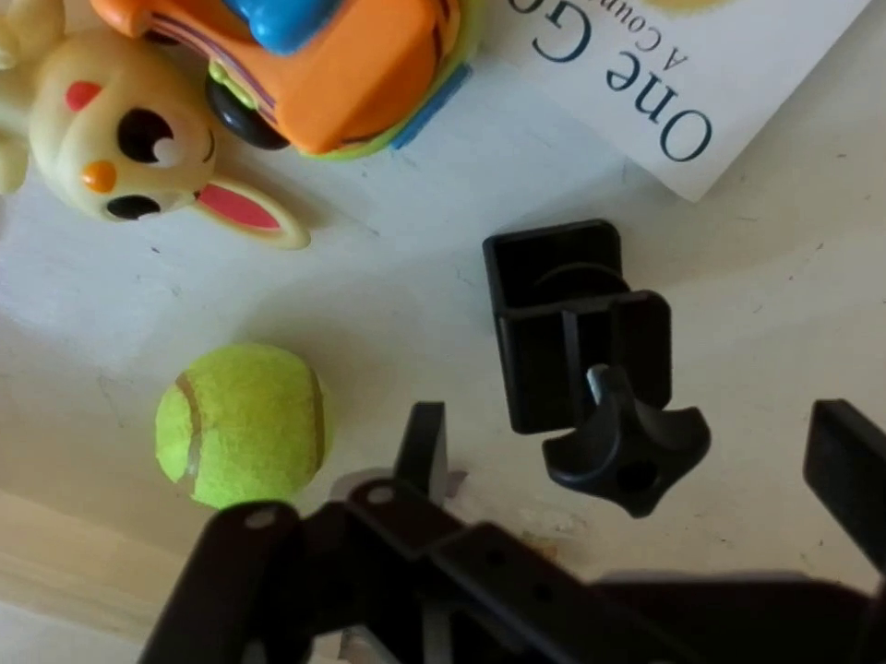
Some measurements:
The answer for where the black clamp is vertically in the image relative to the wide black knob is up.
the on-screen vertical direction for getting the toy animal to the black clamp is down
To reach the wide black knob, the toy animal would have to move horizontally in the image, toward the right.
Carrying the toy animal to the black clamp means a horizontal move to the right in the frame.
